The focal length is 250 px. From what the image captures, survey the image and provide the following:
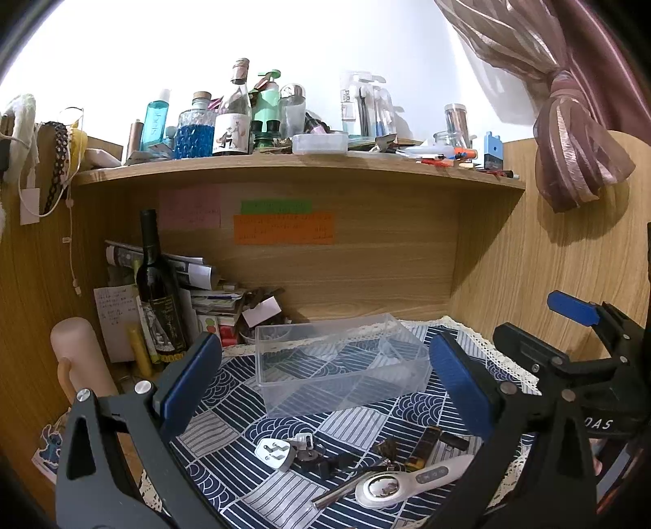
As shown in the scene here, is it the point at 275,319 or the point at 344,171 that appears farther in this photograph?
the point at 275,319

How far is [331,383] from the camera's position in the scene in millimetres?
289

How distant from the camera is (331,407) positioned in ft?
0.998

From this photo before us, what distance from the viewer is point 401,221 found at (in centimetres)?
52.6

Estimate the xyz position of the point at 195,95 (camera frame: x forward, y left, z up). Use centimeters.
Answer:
(26.6, 18.9, 24.3)

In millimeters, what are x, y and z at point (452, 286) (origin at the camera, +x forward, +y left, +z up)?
(577, -324, -59)

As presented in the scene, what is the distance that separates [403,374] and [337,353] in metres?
0.165

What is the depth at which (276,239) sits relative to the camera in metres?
0.496

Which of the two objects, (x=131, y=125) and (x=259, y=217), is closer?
(x=131, y=125)

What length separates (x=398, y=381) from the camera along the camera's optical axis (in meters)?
0.321

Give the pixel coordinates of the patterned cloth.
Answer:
(285, 497)

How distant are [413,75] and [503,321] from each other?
0.601 metres

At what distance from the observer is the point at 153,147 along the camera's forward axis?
0.886 feet

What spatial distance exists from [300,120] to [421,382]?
0.460 m

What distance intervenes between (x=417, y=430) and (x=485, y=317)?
1.012ft

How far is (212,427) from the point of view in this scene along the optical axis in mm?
254

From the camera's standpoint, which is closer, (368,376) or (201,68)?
(368,376)

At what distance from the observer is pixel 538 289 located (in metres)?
0.309
